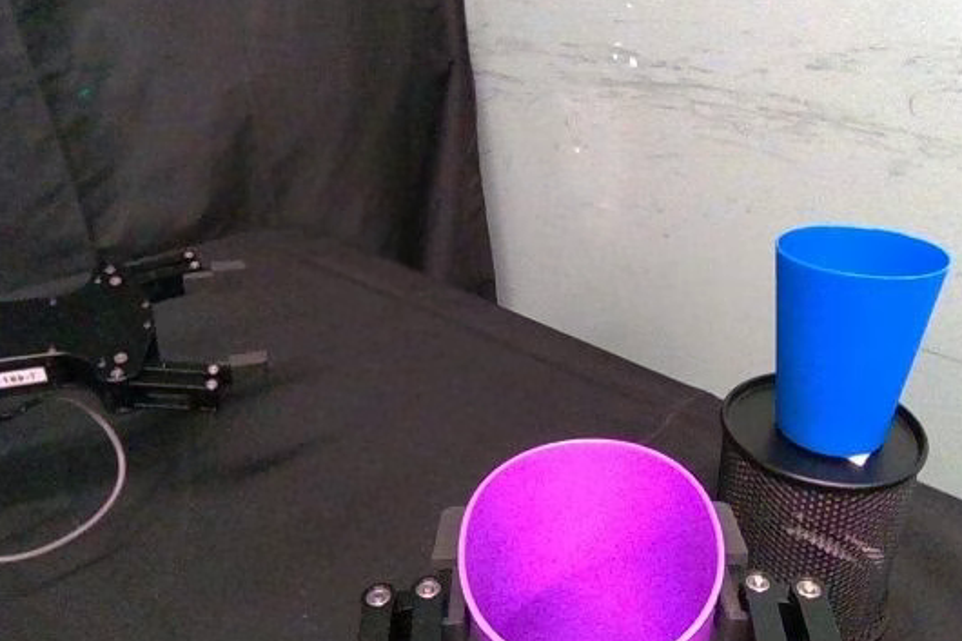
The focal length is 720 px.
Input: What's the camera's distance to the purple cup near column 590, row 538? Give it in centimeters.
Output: 16.8
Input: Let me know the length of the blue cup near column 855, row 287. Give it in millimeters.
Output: 93
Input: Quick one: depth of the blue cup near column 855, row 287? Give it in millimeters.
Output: 250
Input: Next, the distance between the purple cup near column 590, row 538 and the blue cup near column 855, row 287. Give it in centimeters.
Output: 14.2
